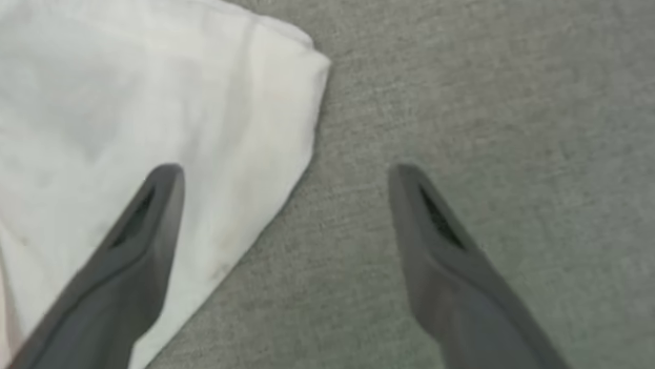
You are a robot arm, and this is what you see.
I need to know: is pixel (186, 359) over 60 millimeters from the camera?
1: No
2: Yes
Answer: 2
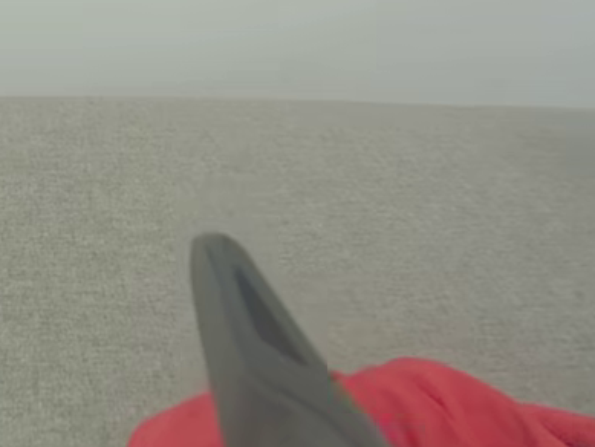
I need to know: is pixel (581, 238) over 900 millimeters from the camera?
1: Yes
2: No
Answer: 2
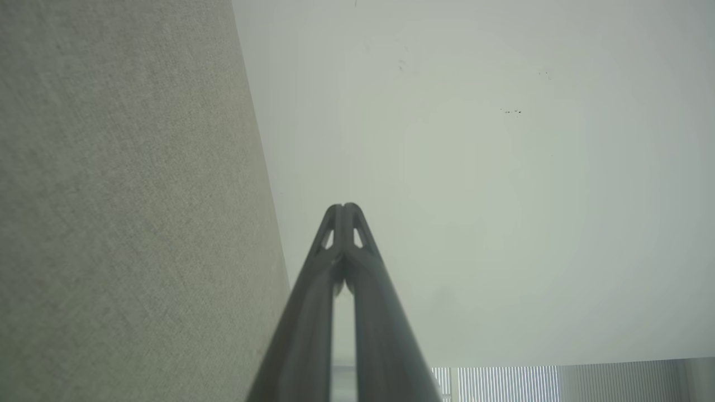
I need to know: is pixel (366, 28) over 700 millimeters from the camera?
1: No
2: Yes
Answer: 1
